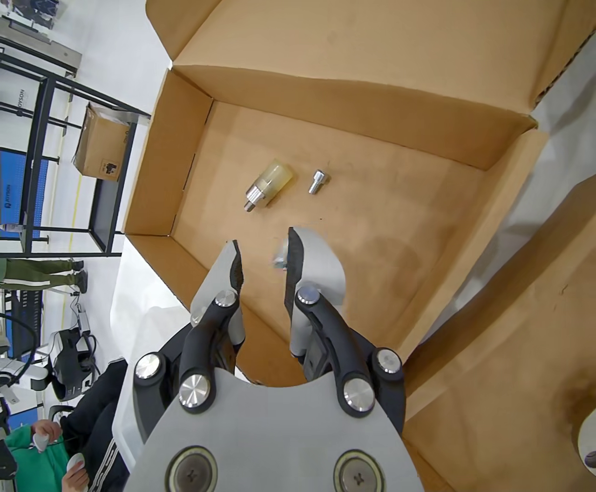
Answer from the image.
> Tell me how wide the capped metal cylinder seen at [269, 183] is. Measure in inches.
1.0 in
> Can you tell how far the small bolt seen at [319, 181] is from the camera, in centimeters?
20.4 cm
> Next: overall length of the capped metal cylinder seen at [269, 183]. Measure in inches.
2.5 in
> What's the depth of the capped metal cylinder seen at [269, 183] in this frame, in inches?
8.9 in
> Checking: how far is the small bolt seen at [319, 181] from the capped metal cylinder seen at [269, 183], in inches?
2.1 in
